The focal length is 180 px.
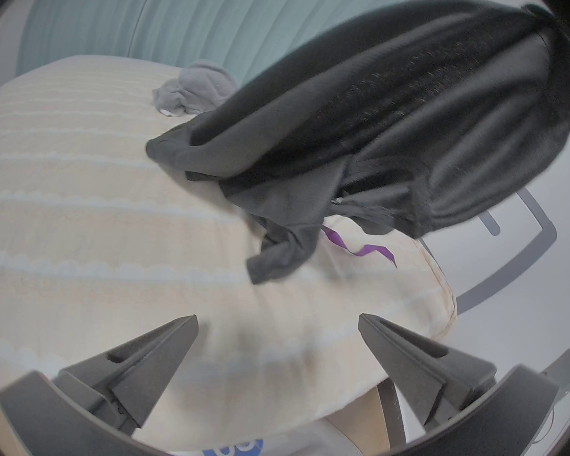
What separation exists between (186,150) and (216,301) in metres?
0.157

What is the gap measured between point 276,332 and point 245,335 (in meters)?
0.030

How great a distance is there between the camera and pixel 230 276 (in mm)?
157

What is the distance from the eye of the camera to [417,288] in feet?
1.153

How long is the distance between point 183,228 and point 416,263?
0.588 m

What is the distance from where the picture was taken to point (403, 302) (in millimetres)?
282

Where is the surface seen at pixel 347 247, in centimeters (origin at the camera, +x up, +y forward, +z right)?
(-3.3, 29.5, 10.8)

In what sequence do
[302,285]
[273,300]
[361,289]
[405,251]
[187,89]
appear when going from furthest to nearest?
[405,251] > [187,89] > [361,289] > [302,285] > [273,300]

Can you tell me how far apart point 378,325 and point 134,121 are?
424 millimetres

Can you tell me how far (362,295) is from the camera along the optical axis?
235 mm

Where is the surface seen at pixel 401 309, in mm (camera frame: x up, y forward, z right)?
(-146, 267, 214)

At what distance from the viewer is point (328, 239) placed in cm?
28.2

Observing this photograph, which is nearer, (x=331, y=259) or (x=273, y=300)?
(x=273, y=300)

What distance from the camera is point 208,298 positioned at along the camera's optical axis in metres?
0.134

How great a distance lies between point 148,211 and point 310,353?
0.710 ft

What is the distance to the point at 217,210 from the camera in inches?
7.94

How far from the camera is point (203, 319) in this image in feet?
0.394

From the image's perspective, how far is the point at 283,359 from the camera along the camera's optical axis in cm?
13.0

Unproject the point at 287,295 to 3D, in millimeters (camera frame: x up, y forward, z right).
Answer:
(-70, 176, 3)

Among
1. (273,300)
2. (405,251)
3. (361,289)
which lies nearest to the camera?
(273,300)

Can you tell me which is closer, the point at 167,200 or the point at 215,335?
the point at 215,335

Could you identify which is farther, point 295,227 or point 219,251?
point 219,251

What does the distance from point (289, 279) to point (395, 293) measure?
23.5cm
